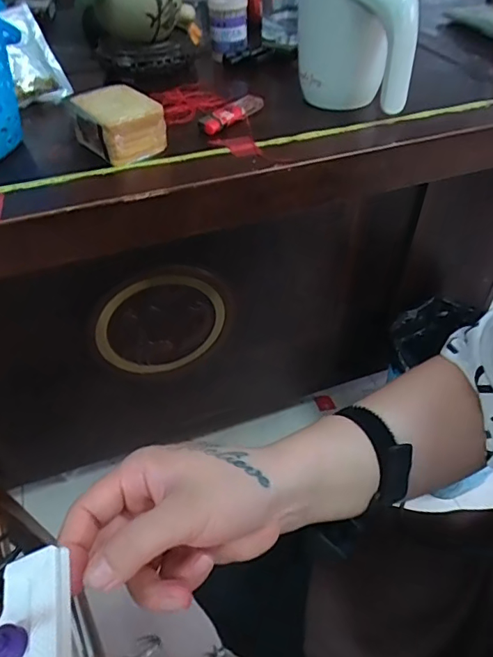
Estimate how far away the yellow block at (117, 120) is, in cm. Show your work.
Opposite edges: (74, 127), (166, 127)
Real size: about 8.0 cm
Size in pixels = 166 - 74 = 92 px
Focal length: about 490 px
Depth = focal length * real size / size in pixels = 490 * 8.0 / 92 = 42.6 cm
